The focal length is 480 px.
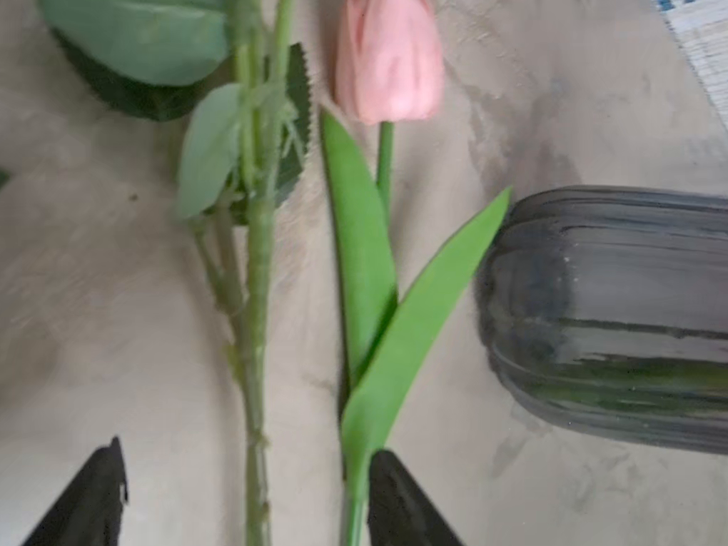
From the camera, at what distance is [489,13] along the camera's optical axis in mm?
239

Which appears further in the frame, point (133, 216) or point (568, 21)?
point (568, 21)

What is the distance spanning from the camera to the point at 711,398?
202 mm

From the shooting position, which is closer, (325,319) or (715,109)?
(325,319)

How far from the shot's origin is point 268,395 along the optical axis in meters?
0.148

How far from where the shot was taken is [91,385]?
107 mm

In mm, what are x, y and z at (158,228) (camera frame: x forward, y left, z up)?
(117, 54, 11)

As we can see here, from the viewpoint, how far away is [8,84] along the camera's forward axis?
87 mm

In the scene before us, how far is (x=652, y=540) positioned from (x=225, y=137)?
44.5 centimetres

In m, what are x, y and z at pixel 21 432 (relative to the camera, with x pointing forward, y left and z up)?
(0.096, 0.075, -0.033)

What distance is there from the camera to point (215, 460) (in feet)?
0.443

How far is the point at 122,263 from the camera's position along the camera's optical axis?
0.110 meters

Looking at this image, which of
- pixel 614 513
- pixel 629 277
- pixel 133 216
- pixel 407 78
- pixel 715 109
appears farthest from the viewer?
pixel 715 109

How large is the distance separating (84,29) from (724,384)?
8.64 inches

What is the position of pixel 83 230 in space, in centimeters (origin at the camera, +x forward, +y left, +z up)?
(10.2, 6.7, 0.9)

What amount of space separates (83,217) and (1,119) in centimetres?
2.7

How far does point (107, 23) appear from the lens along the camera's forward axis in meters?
0.078

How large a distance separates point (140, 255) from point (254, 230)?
0.030 meters

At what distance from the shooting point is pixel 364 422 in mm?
168

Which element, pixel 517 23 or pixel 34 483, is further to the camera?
pixel 517 23

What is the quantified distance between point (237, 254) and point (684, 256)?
0.161 meters

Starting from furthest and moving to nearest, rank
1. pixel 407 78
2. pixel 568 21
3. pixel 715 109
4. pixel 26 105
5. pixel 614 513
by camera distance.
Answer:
pixel 715 109
pixel 614 513
pixel 568 21
pixel 407 78
pixel 26 105
